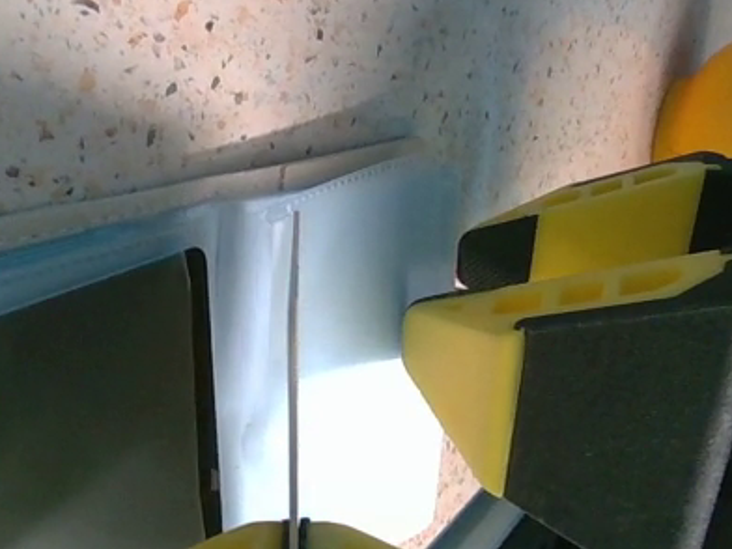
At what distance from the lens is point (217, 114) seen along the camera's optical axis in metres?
0.124

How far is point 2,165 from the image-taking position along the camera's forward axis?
9.2 cm

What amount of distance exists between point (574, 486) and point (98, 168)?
9.9 centimetres

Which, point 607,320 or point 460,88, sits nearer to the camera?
point 607,320

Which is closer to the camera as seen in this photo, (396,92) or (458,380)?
(458,380)

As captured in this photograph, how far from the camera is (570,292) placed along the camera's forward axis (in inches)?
5.56

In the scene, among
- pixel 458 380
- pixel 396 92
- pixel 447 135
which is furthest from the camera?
pixel 447 135

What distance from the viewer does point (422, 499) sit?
21.7 cm

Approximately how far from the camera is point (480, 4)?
7.77 inches

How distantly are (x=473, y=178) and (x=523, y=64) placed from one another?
0.135 feet

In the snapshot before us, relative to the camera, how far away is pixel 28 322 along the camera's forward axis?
0.318ft

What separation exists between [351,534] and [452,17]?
0.460 feet

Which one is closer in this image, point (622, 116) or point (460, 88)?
point (460, 88)

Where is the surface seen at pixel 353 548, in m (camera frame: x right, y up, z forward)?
(-0.001, -0.031, 0.081)

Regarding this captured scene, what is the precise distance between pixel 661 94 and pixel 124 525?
0.346 metres

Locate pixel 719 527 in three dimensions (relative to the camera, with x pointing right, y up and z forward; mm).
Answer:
(62, -45, 134)

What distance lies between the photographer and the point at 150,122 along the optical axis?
112 millimetres

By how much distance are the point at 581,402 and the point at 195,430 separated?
0.222ft

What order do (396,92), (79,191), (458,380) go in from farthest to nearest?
(396,92)
(458,380)
(79,191)

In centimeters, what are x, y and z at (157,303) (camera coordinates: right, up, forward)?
(-3.4, -0.5, 11.5)

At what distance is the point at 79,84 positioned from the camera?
10.0 cm

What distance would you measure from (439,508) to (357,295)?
0.395 ft

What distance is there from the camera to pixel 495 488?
5.62 inches
